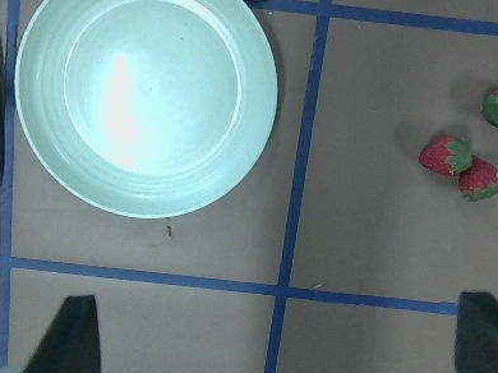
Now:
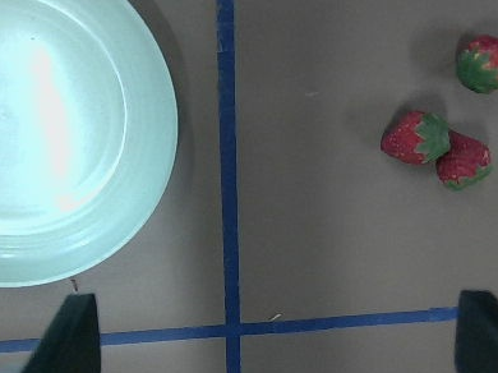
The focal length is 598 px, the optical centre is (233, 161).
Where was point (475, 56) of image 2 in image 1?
[497, 99]
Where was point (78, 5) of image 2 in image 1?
[220, 20]
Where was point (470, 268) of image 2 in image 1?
[477, 272]
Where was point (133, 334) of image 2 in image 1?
[204, 279]
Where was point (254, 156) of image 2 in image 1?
[322, 151]
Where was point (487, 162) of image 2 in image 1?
[497, 181]
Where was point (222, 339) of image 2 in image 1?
[272, 297]
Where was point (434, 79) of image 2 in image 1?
[465, 115]
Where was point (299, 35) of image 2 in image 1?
[370, 66]
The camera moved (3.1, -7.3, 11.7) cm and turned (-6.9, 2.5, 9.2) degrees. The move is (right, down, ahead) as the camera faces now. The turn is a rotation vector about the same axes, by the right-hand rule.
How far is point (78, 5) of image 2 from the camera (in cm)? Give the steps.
Same point in image 1: (220, 20)
Lens distortion: small
Corrected for the turn = (220, 20) rotated by (6.9, -2.5, -9.2) degrees = (164, -53)
Parallax in x = 164 − 78 = 86 px
Pixels from centre = 164 − 233 = -69 px
Depth = (focal length × move right − pixels from centre × move ahead) / parallax = (598 × 3.1 − (-69) × 11.7) / 86 = (1853.8 − (-807.3)) / 86 = 2661.1 / 86 = 30.9 cm
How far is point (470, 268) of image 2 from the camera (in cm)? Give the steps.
Same point in image 1: (477, 272)
Lens distortion: small
Corrected for the turn = (477, 272) rotated by (6.9, -2.5, -9.2) degrees = (453, 161)
Parallax in y = 161 − 268 = -107 px
Pixels from centre = 161 − 161 = 0 px
Depth = (focal length × move down − pixels from centre × move ahead) / parallax = (598 × (-7.3) − 0 × 11.7) / (-107) = (-4365.4 − 0) / (-107) = -4365.4 / (-107) = 40.8 cm
